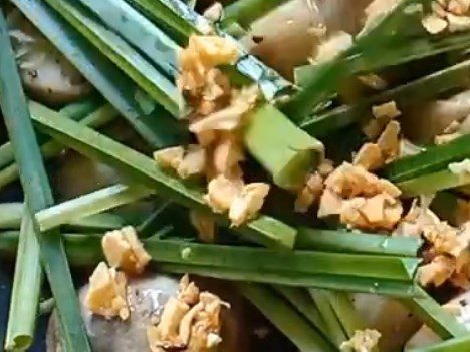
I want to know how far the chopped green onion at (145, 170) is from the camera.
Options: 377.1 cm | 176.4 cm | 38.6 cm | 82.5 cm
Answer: 38.6 cm
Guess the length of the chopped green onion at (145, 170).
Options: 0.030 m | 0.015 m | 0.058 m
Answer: 0.058 m
